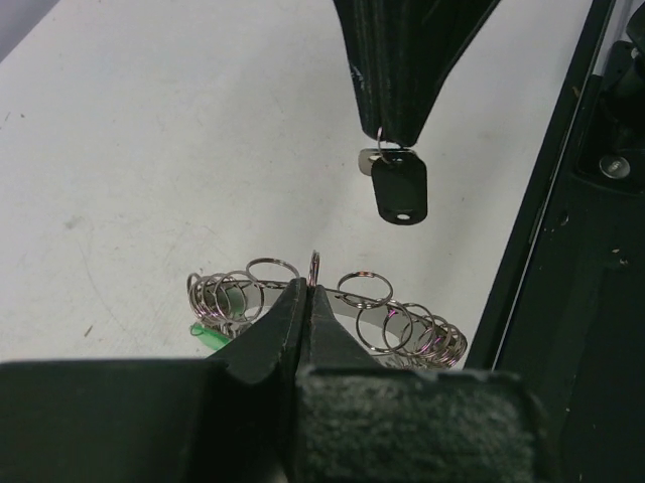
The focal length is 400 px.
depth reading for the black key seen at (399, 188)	16.5 cm
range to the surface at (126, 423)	3.0 cm
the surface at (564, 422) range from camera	33.5 cm
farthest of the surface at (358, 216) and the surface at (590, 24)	the surface at (590, 24)
